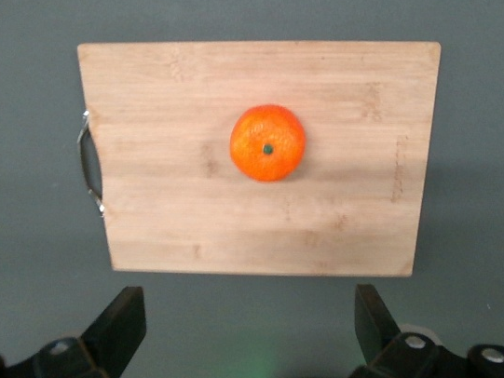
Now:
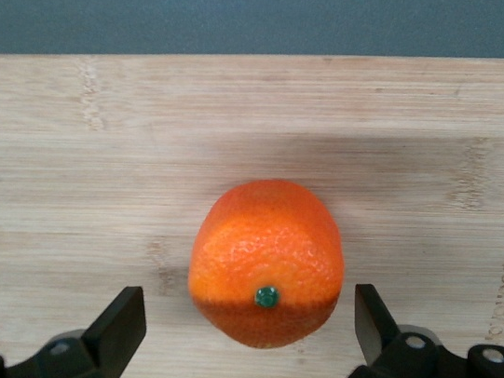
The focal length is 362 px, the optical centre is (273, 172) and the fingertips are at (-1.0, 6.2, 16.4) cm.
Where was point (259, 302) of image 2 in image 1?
[264, 151]
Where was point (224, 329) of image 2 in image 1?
[247, 170]
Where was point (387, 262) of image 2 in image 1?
[333, 154]
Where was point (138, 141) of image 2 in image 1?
[199, 87]
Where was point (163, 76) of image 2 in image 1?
[214, 52]
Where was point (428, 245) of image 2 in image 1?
[354, 143]
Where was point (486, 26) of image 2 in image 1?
[378, 25]
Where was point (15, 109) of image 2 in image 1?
[135, 71]
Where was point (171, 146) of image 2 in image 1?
[217, 90]
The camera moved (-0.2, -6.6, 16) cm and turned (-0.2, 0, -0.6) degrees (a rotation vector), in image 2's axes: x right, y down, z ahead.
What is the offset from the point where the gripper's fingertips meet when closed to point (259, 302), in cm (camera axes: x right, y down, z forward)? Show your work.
In image 1: (264, 151)
Lens distortion: small
With the camera's turn undone = (264, 151) rotated by (0.2, 0, 0.6) degrees = (264, 150)
Parallax in y = 150 - 302 = -152 px
Pixels from centre = 150 - 172 = -22 px
Depth = (focal length × move down - pixels from centre × move ahead) / parallax = (362 × (-6.6) - (-22) × 16) / (-152) = (-2389.2 - (-352)) / (-152) = -2037.2 / (-152) = 13.4 cm
Right of the camera = (x - centre x) × depth / focal length = (259 - 273) × 13.4 / 362 = -0.5 cm
Down from the camera = (y - centre y) × depth / focal length = (302 - 172) × 13.4 / 362 = 4.8 cm
Offset = (right, down, depth) - fingertips = (-0.5, 4.8, 13.4) - (-1.0, 6.2, 16.4) = (0.5, -1.4, -3.0) cm
Would the fingertips close on that exact spot? maybe
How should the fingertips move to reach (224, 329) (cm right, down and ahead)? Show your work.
In image 1: (247, 170)
Lens distortion: small
With the camera's turn undone = (247, 170) rotated by (0.2, 0, 0.6) degrees = (247, 168)
Parallax in y = 168 - 329 = -161 px
Pixels from centre = 168 - 172 = -4 px
Depth = (focal length × move down - pixels from centre × move ahead) / parallax = (362 × (-6.6) - (-4) × 16) / (-161) = (-2389.2 - (-64)) / (-161) = -2325.2 / (-161) = 14.4 cm
Right of the camera = (x - centre x) × depth / focal length = (224 - 273) × 14.4 / 362 = -1.9 cm
Down from the camera = (y - centre y) × depth / focal length = (329 - 172) × 14.4 / 362 = 6.2 cm
Offset = (right, down, depth) - fingertips = (-1.9, 6.2, 14.4) - (-1.0, 6.2, 16.4) = (-0.9, 0.0, -2.0) cm
Would the fingertips close on that exact spot? yes
